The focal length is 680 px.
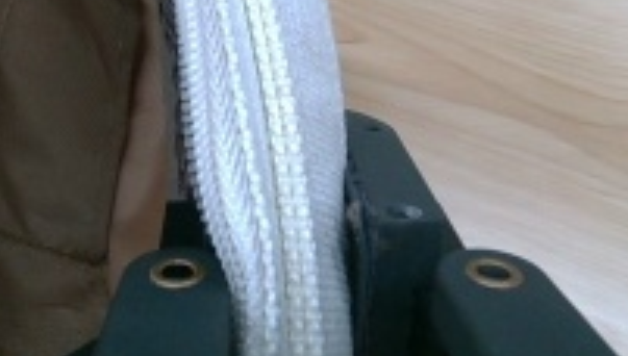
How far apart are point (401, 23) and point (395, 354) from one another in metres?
0.17

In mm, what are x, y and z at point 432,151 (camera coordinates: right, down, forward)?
(35, -8, 212)

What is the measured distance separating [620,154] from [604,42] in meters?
0.04

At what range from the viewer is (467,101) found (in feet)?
0.71

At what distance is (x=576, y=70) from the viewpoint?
8.48 inches

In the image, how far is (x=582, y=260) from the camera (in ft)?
0.63

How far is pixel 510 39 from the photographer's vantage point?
22.4 cm

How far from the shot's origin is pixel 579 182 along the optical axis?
202 mm

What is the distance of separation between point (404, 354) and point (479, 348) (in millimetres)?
16

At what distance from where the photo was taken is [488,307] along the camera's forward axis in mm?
68

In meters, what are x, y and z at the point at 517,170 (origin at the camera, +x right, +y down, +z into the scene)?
(0.058, -0.003, 0.206)

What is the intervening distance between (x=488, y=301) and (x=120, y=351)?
0.04m

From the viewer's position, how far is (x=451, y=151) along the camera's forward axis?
212 mm

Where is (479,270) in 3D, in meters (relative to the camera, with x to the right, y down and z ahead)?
(0.017, 0.010, 0.075)

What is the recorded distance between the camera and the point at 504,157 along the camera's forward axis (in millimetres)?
208

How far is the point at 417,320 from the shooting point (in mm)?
78
